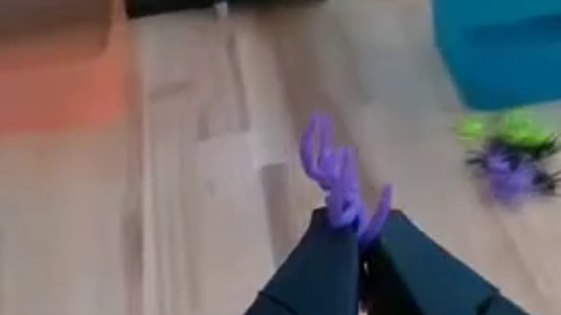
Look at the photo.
**Question:** Looking at this photo, what's the depth of the surface at (x=72, y=213)?
**Answer:** approximately 49.3 centimeters

**Question:** Looking at this photo, what's the depth of the surface at (x=1, y=148)?
**Answer:** approximately 54.6 centimeters

**Question:** Looking at this photo, what's the depth of the surface at (x=418, y=13)?
**Answer:** approximately 61.8 centimeters

**Question:** Looking at this photo, what's the depth of the surface at (x=144, y=43)?
**Answer:** approximately 62.3 centimeters

**Question:** Looking at this photo, what's the depth of the surface at (x=197, y=223)?
**Answer:** approximately 47.7 centimeters

